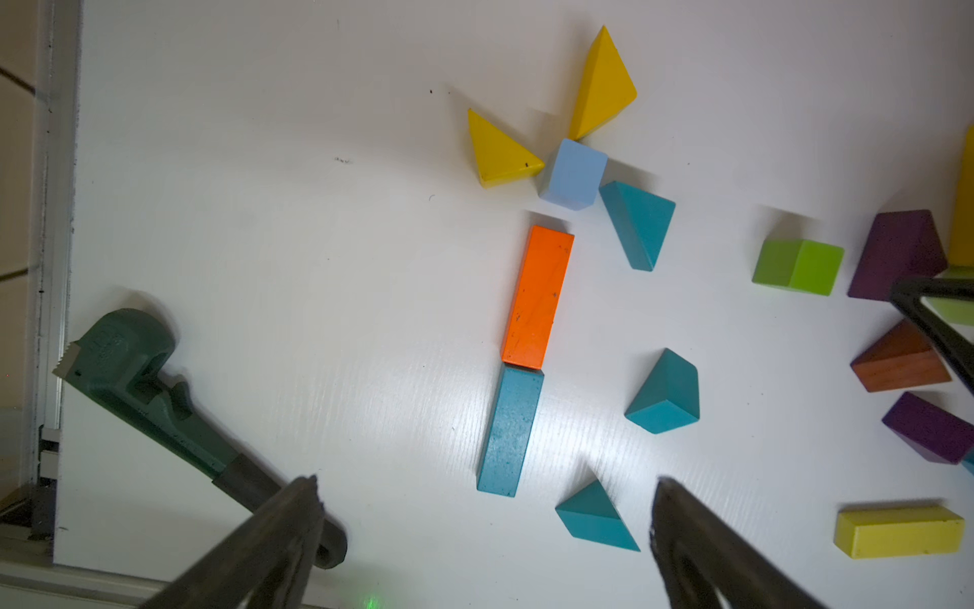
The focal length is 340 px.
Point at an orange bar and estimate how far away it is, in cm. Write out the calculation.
Pixel: (549, 244)
Edges: (519, 365), (553, 230)
Span in the image = √((553 - 519)² + (365 - 230)²) = 139 px
Real span ≈ 8.8 cm
Distance from the camera = focal length · real span / span in the image = 340 · 8.8 / 139 = 21.5 cm
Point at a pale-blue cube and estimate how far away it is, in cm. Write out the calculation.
Pixel: (576, 168)
Edges: (546, 166), (599, 184)
Span in the image = √((599 - 546)² + (184 - 166)²) = 56 px
Real span ≈ 3.3 cm
Distance from the camera = focal length · real span / span in the image = 340 · 3.3 / 56 = 20.0 cm
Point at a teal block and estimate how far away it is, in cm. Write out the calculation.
Pixel: (519, 390)
Edges: (494, 493), (524, 368)
Span in the image = √((524 - 494)² + (493 - 368)²) = 129 px
Real span ≈ 9.0 cm
Distance from the camera = focal length · real span / span in the image = 340 · 9.0 / 129 = 23.7 cm
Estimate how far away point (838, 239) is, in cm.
24.5
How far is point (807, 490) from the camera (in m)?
0.274
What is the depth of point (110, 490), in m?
0.254
